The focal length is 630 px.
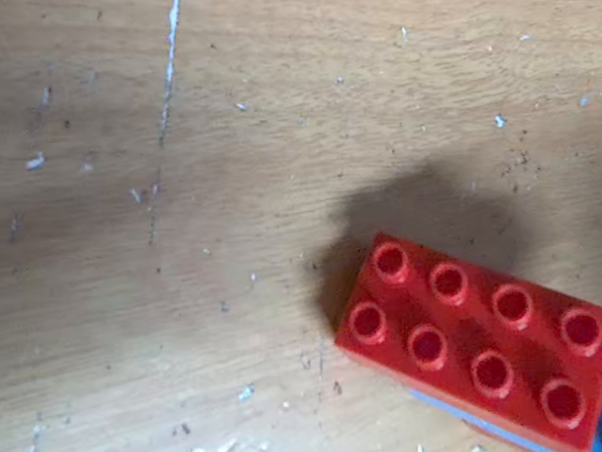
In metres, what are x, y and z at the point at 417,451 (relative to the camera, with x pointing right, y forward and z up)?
(0.035, 0.200, -0.062)

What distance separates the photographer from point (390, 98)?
196 millimetres

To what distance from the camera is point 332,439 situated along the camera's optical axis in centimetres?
18.6

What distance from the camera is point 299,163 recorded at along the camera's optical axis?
0.18 m

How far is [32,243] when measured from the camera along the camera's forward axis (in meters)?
0.15

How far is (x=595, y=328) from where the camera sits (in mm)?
153

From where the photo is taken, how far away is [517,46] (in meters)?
0.22

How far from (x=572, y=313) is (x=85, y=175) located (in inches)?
4.73

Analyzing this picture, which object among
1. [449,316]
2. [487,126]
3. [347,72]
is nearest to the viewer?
[449,316]

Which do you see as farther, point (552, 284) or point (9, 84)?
point (552, 284)

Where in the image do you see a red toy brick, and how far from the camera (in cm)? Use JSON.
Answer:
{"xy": [481, 347], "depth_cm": 16.0}

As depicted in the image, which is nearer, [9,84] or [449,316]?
[9,84]

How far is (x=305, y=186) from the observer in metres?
0.18

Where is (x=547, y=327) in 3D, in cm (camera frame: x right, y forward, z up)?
(6.0, 15.8, -2.2)

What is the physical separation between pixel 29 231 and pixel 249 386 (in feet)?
0.22

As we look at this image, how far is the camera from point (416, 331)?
6.41 inches

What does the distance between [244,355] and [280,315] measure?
0.046ft

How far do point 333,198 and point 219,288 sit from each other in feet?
0.14
